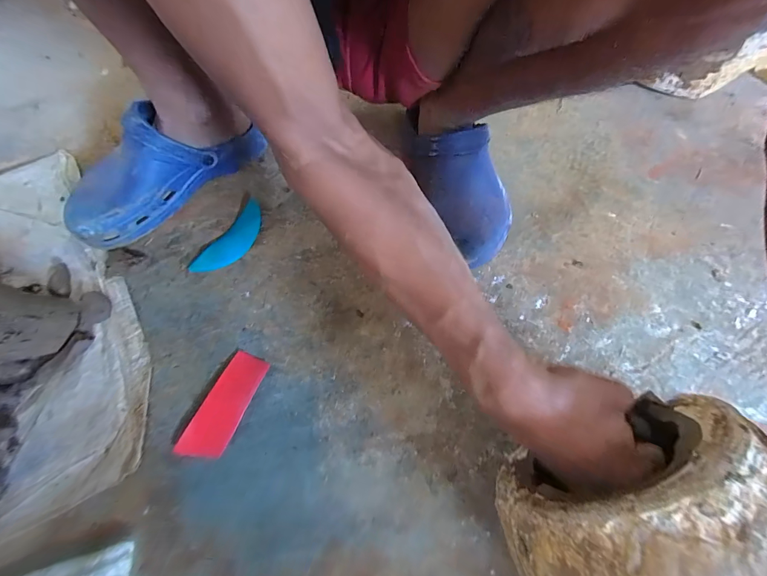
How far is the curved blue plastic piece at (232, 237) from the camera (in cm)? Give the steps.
Opposite edges: (256, 200), (193, 272)
Real size ≈ 12.6 cm
Size in the image = √((256 − 193)² + (272 − 200)²) = 96 px
Focal length ≈ 340 px
Depth = focal length × real size ÷ size in the image = 340 × 12.6 ÷ 96 = 44.6 cm
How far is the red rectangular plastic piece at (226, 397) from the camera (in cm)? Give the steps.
Opposite edges: (257, 357), (190, 456)
Real size ≈ 12.7 cm
Size in the image = √((257 − 190)² + (456 − 357)²) = 120 px
Depth = focal length × real size ÷ size in the image = 340 × 12.7 ÷ 120 = 36.0 cm
